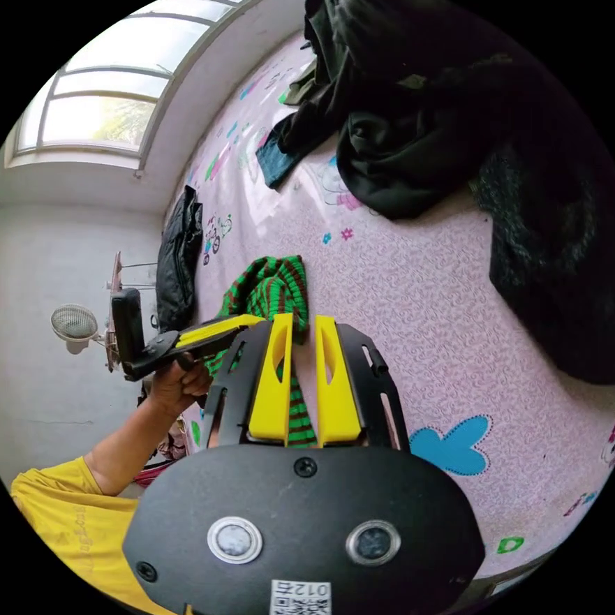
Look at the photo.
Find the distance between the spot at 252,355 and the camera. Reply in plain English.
The estimated depth of the spot at 252,355 from the camera is 8.5cm.
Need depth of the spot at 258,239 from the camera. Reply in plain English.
Measured from the camera, the spot at 258,239 is 33.5cm away.
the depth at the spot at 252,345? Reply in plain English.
The spot at 252,345 appears at a camera distance of 9.1cm.
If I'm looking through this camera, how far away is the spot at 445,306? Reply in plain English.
Looking through the camera, the spot at 445,306 is about 14.7cm away.
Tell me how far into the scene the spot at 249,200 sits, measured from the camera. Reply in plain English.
Along the camera's viewing axis, the spot at 249,200 is 37.4cm out.
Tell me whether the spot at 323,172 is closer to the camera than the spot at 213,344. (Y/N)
N
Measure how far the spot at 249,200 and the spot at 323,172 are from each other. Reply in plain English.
The spot at 249,200 and the spot at 323,172 sit about 20.1cm from each other.
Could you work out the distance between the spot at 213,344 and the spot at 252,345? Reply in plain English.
Going straight from the spot at 213,344 to the spot at 252,345 covers 11.0cm.
